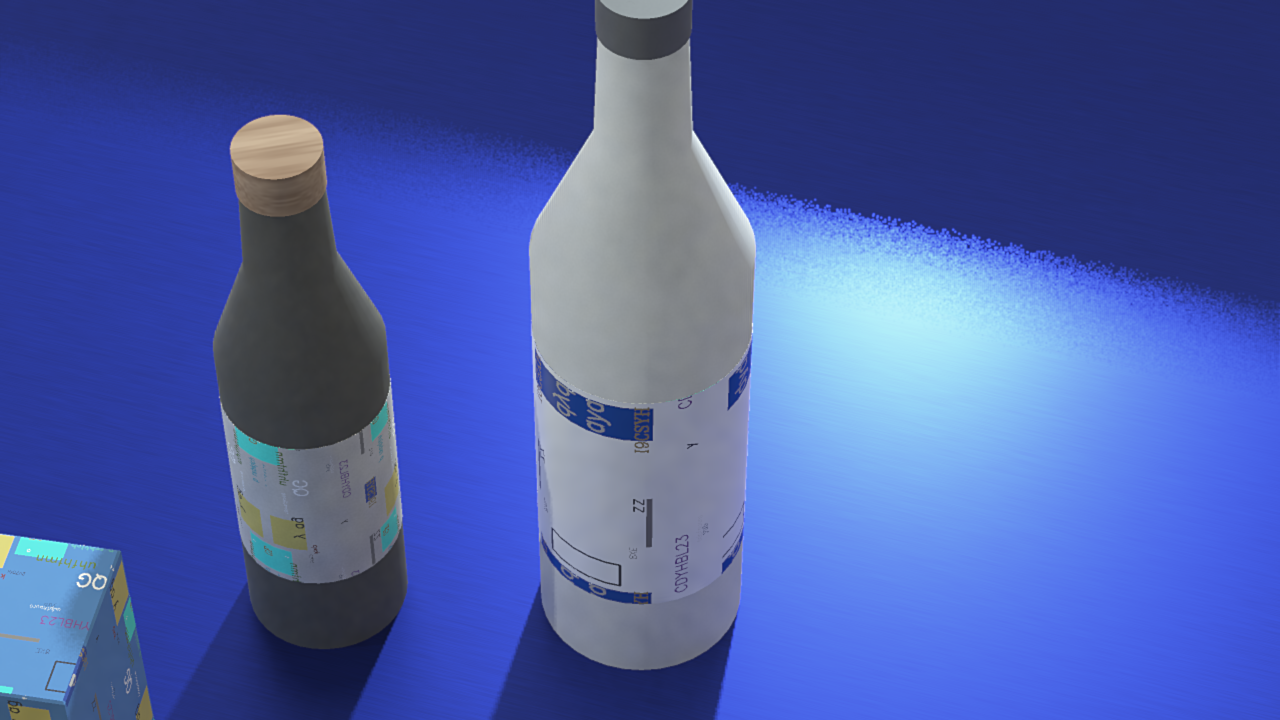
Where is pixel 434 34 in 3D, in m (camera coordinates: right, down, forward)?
(-0.092, -0.146, 1.370)

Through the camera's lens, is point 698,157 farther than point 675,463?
No

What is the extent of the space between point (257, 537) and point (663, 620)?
0.150m

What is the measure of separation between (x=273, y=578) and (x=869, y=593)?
22.5 centimetres

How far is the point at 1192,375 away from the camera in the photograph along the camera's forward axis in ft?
4.048

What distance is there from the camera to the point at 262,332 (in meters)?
1.027

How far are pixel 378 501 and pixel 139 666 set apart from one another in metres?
0.121

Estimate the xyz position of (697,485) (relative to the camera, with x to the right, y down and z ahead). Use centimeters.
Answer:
(2.0, 4.4, 106.3)

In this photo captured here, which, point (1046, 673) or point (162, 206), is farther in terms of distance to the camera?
point (162, 206)

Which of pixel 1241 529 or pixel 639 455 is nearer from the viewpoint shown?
pixel 639 455

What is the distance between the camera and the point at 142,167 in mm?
1312

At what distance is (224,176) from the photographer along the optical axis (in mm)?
1309

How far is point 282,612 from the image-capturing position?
3.707ft

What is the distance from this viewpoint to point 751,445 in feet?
3.964

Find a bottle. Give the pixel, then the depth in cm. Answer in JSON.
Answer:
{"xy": [307, 405], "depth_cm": 103.9}

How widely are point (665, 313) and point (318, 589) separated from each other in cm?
19.9

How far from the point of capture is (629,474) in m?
1.051

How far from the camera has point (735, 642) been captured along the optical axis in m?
1.144
